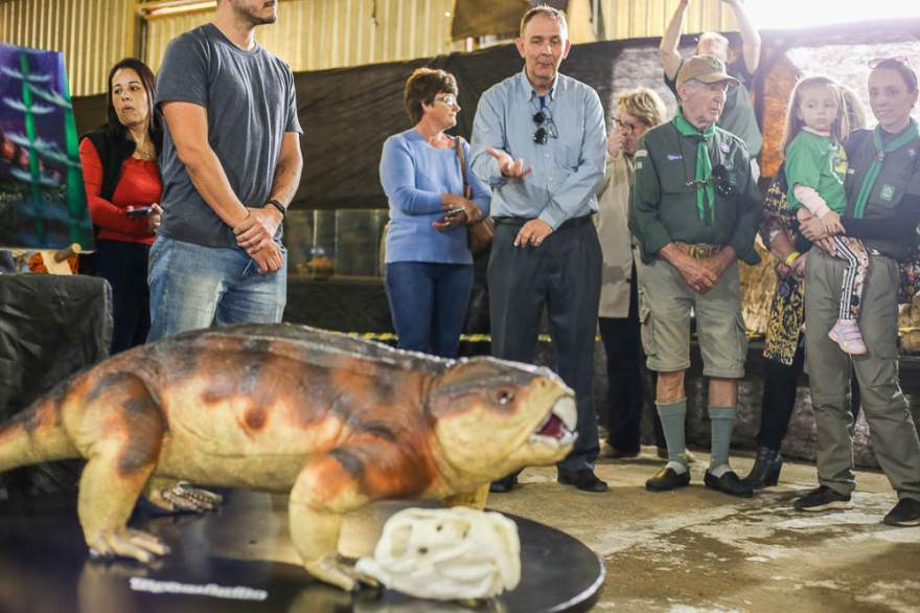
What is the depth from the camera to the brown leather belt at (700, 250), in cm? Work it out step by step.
Edges: (677, 246), (720, 248)
Actual size parallel to the image plane ≈ 17.5 cm
Apparent size = sqrt((720 - 677)^2 + (248 - 246)^2) = 43 px
Focal length ≈ 990 px
Depth = focal length * actual size / apparent size = 990 * 17.5 / 43 = 402.9 cm
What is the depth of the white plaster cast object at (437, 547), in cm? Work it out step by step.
Edges: (354, 566), (521, 565)
Actual size parallel to the image plane ≈ 21.5 cm
Apparent size = sqrt((521 - 354)^2 + (566 - 565)^2) = 167 px
Depth = focal length * actual size / apparent size = 990 * 21.5 / 167 = 127.5 cm
